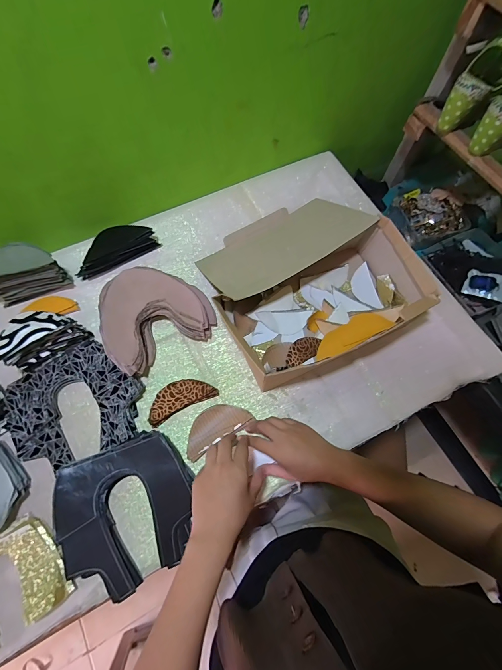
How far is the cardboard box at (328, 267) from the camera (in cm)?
57.8
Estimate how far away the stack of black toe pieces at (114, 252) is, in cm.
61.2
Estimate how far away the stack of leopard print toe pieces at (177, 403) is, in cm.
52.4
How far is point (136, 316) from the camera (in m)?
0.543
